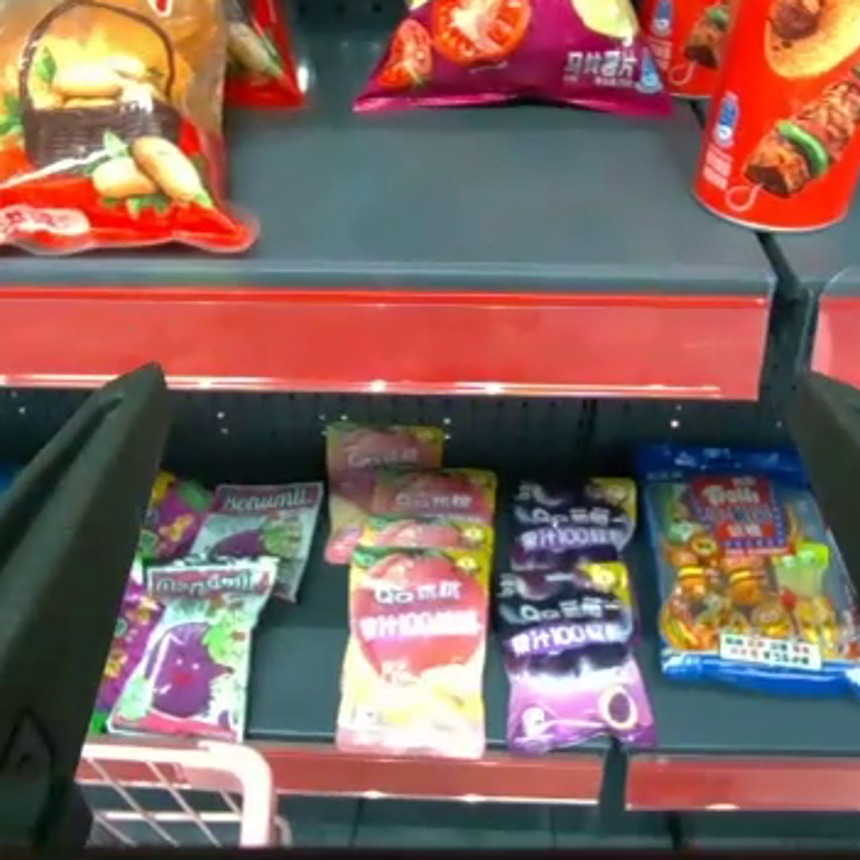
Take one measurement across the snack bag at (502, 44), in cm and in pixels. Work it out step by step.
Real span ≈ 12.9 cm
Opposite edges: (391, 44), (643, 46)
Apparent span = √((643 − 391)² + (46 − 44)²) = 252 px
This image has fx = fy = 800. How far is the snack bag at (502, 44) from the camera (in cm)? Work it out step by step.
Depth = focal length × real span ÷ apparent span = 800 × 12.9 ÷ 252 = 41.0 cm
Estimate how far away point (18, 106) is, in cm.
31.7
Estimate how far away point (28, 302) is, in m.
0.315
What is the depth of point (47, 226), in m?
0.318
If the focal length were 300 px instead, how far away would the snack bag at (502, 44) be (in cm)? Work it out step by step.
Depth = focal length × real span ÷ apparent span = 300 × 12.9 ÷ 252 = 15.4 cm
